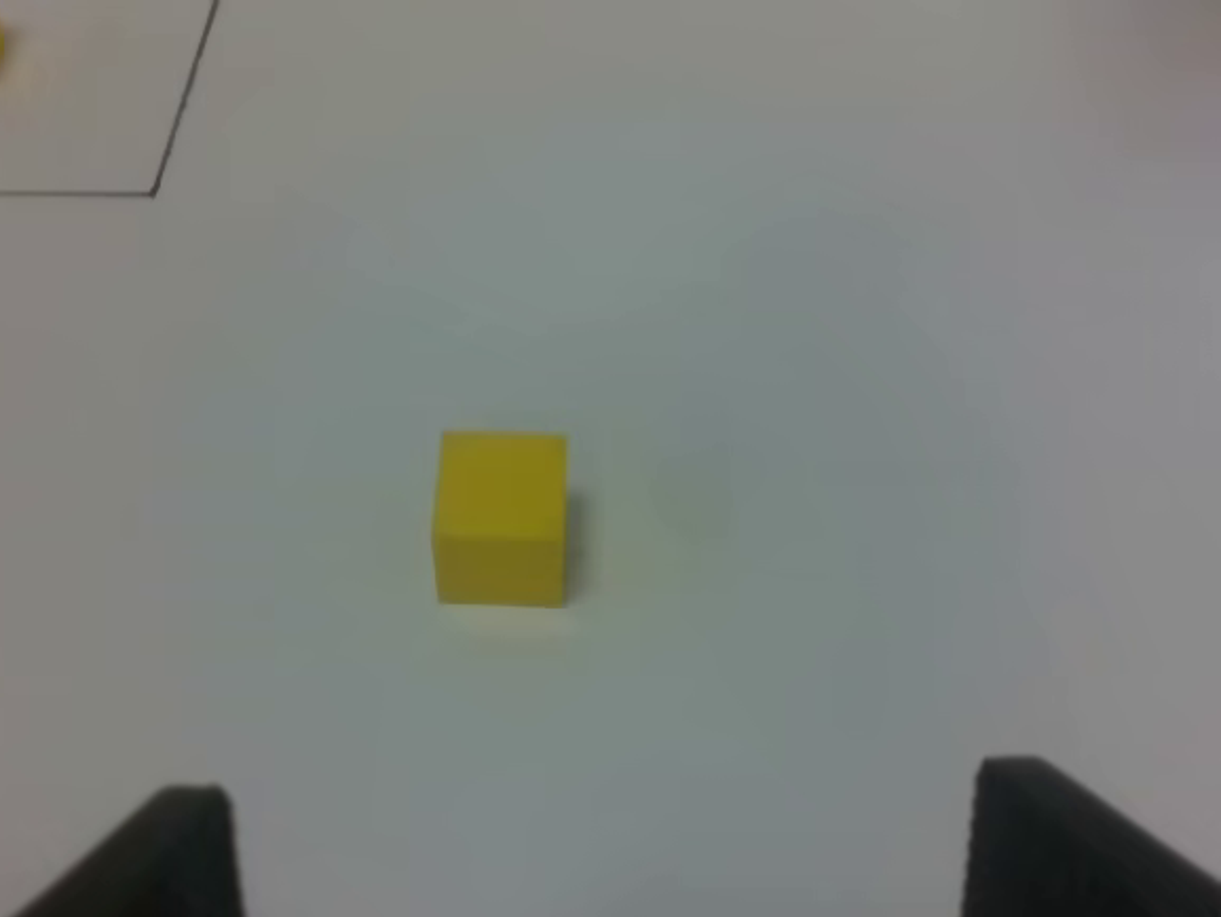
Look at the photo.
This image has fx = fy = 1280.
### What's the minimum gripper opening that fits around the yellow cube @ column 499, row 512?
1) 4.9 inches
2) 2.8 inches
3) 1.5 inches
3) 1.5 inches

### Give me the range from the camera to the yellow cube @ column 499, row 512.
1) 27.4 inches
2) 15.1 inches
3) 49.8 inches
4) 90.3 inches
2) 15.1 inches

